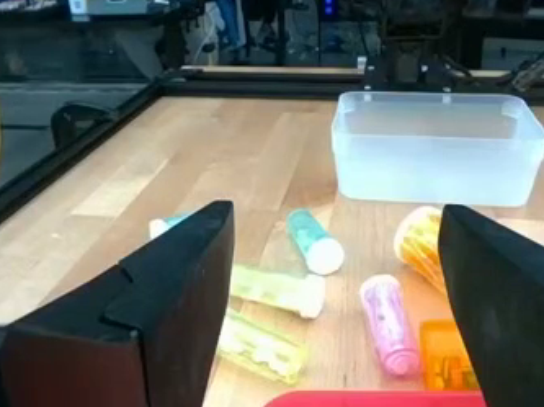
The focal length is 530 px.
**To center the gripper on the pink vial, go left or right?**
Right.

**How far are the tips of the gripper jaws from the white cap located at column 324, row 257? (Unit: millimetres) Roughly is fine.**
277 mm.

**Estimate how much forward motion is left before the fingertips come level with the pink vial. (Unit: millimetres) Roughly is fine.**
181 mm.

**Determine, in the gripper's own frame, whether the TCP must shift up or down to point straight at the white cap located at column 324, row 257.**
Down.

